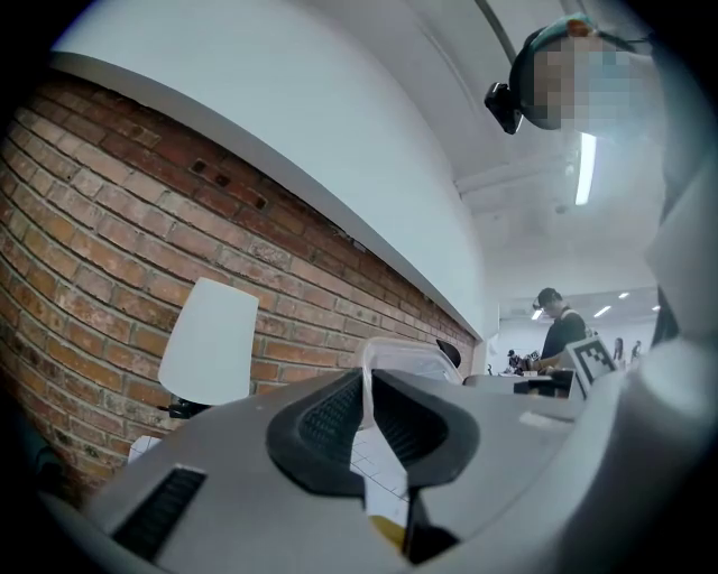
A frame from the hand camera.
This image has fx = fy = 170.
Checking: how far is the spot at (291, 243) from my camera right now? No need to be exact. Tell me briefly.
Looks like 46cm.
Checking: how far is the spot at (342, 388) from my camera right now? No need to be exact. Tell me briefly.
Looks like 8cm.
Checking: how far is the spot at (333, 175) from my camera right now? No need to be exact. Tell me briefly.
Looks like 40cm.
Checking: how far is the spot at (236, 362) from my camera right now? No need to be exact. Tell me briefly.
Looks like 22cm.
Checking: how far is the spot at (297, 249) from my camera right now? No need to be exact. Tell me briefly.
Looks like 47cm.
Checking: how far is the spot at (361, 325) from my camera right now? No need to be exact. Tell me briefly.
Looks like 63cm.
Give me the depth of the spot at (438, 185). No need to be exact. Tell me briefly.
Around 107cm.
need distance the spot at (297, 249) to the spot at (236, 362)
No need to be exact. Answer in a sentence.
The distance is about 34cm.
